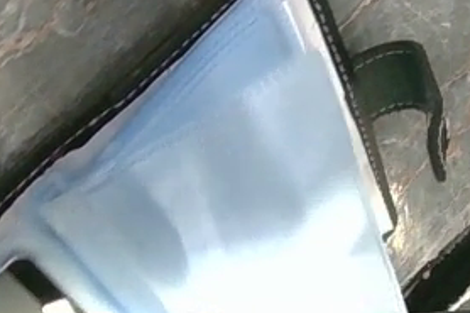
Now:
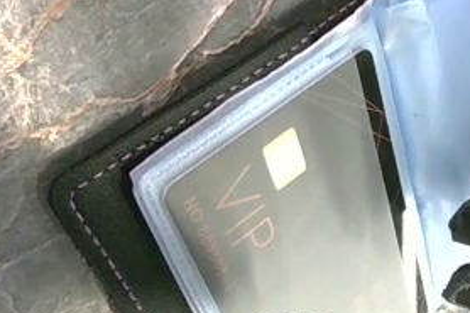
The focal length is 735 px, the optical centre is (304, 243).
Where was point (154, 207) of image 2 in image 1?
out of view
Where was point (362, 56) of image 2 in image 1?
[17, 266]
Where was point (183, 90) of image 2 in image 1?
out of view
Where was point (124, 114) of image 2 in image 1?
out of view
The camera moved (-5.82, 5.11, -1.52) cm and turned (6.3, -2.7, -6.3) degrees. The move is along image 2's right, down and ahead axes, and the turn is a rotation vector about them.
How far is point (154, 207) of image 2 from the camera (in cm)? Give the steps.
Same point in image 1: out of view, so can't triangulate
Estimated depth ≈ 13.3 cm
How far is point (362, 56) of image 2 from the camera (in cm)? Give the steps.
Same point in image 1: (17, 266)
Lens distortion: small
Without the rotation = (17, 266) rotated by (-6.3, 2.7, 6.3) degrees = (49, 317)
Shift in x = 49 − 362 = -313 px
Pixels from centre = 49 − 304 = -255 px
Depth = (focal length × move right − pixels from centre × move ahead) / shift = (735 × (-5.82) − (-255) × (-1.52)) / (-313) = (-4277.7 − 387.6) / (-313) = -4665.3 / (-313) = 14.9 cm
